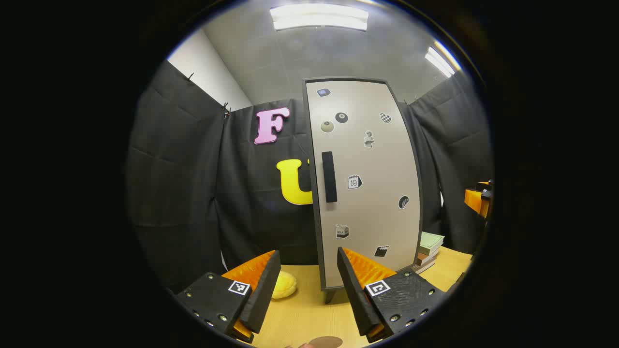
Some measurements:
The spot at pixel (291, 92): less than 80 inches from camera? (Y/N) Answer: N
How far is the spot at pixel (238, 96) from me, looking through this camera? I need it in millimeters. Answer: 2573 millimeters
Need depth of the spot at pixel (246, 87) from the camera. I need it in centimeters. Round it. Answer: 264 centimeters
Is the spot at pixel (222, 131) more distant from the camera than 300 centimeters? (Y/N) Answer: N
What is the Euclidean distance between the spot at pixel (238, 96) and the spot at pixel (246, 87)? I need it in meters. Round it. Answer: 0.33 meters
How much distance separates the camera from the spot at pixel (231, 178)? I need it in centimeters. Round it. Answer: 107 centimeters
